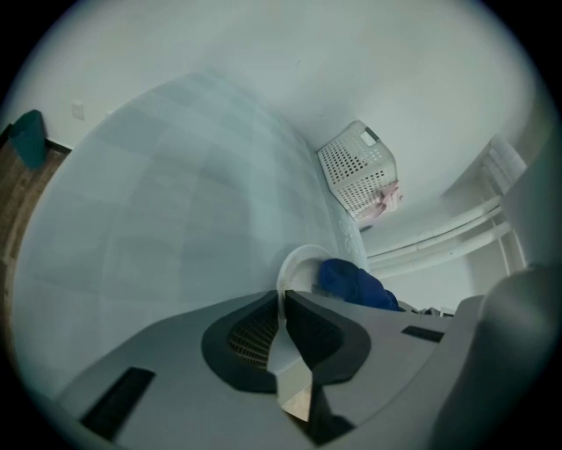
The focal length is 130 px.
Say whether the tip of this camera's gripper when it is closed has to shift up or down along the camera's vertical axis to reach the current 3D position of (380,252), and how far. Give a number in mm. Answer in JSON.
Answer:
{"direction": "down", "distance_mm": 151}

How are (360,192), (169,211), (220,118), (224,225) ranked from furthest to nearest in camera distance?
(360,192), (220,118), (224,225), (169,211)

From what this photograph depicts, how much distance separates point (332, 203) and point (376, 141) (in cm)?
23.7

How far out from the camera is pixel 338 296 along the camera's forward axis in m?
0.153

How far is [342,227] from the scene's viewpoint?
37.9cm

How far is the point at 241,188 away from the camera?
13.7 cm

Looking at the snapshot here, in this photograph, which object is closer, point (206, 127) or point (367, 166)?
point (206, 127)

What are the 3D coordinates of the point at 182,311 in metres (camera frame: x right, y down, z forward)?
(-0.062, 0.054, 0.063)

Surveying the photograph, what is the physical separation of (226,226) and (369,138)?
0.472 m

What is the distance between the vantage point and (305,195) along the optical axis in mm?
253

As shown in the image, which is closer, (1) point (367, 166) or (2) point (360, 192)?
(1) point (367, 166)

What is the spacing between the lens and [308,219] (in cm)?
22.8

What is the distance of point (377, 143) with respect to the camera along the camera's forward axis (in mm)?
301

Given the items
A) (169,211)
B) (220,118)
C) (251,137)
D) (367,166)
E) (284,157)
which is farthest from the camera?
(367,166)

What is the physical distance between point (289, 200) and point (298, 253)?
90mm

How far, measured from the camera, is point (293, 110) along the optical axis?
0.351 metres

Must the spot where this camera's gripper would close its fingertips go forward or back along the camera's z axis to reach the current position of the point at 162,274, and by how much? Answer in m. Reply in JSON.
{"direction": "back", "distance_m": 0.047}

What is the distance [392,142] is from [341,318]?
28.37 inches

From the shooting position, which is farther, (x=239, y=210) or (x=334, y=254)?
(x=334, y=254)

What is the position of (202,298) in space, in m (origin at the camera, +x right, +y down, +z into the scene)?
(-0.053, 0.049, 0.076)

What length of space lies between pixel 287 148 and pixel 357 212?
0.387 metres

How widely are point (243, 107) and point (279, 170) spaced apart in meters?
0.163

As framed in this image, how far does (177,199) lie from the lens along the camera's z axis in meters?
0.085

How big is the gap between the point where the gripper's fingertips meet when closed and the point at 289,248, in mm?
58

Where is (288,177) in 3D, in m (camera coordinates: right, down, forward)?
(0.013, -0.087, 0.229)

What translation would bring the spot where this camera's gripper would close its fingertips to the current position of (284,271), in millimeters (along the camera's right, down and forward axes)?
(-5, -7, 20)

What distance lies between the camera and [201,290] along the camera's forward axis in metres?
0.077
